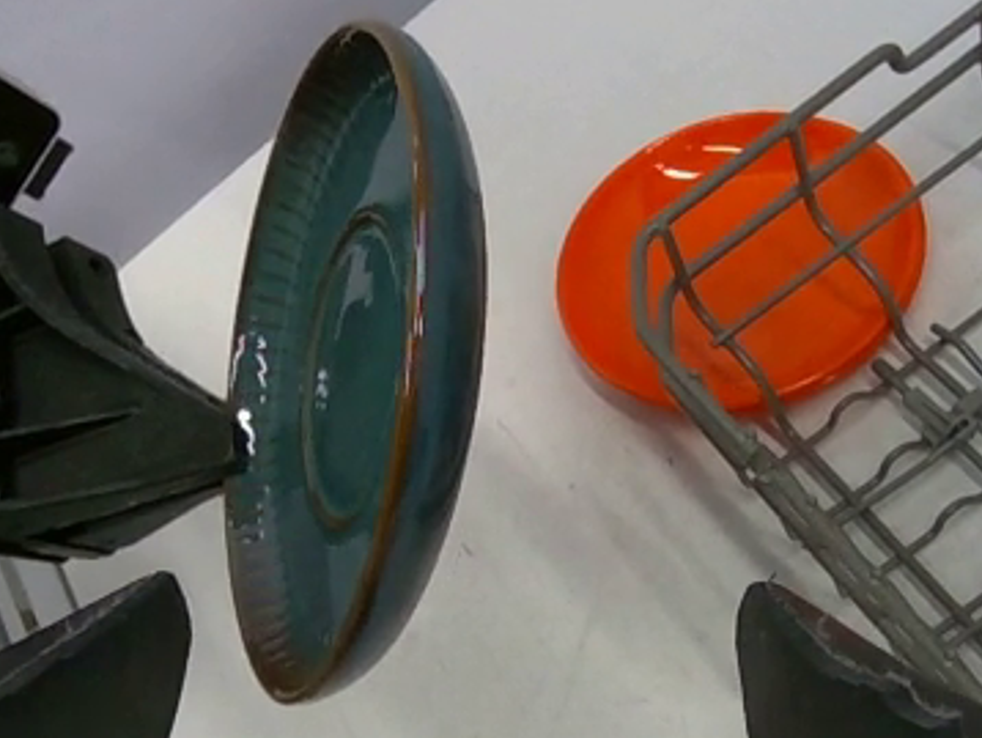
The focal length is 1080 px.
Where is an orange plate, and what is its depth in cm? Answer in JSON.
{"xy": [824, 327], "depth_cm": 42.7}
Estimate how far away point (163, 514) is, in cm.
31.0
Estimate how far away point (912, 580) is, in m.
0.384
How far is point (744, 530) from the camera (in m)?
0.422
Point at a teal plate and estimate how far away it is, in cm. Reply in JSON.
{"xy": [360, 308], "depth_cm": 24.7}
